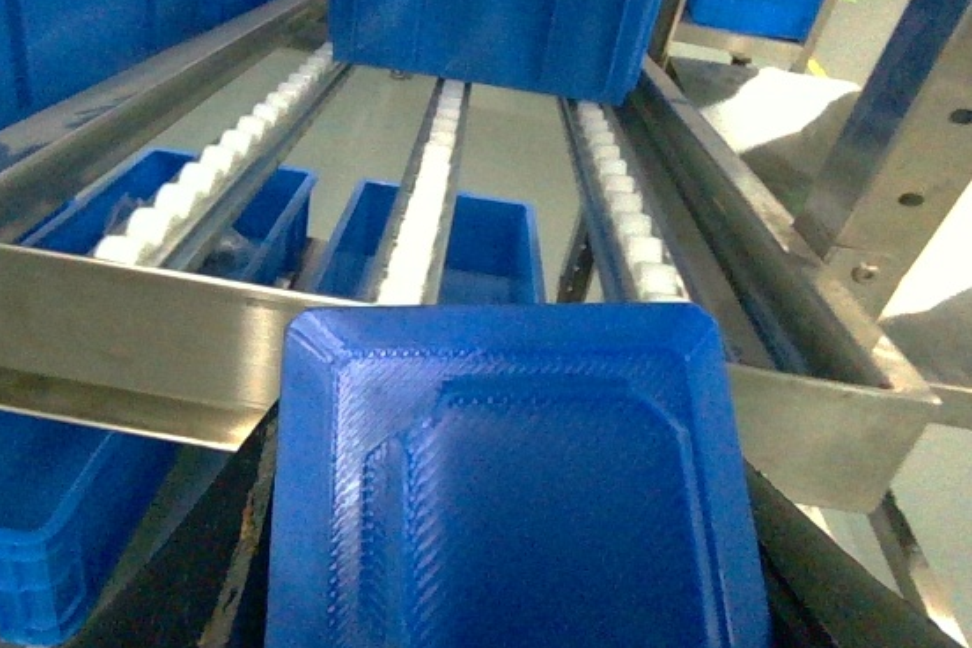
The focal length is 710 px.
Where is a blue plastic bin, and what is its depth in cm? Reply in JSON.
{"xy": [511, 481], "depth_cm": 6.3}
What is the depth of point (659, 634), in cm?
6.1
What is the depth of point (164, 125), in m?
0.571
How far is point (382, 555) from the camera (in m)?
0.062
